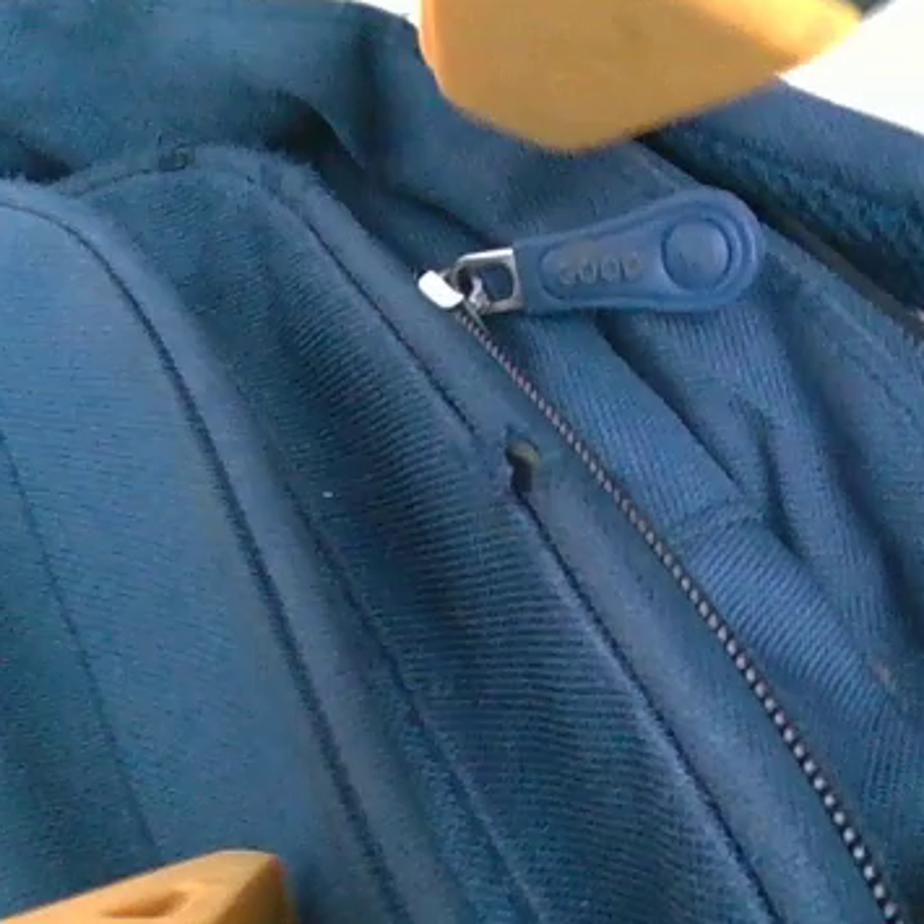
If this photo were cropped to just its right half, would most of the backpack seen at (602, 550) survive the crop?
Yes.
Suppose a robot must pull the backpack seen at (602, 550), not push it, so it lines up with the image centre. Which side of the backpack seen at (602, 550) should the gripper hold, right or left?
Left.
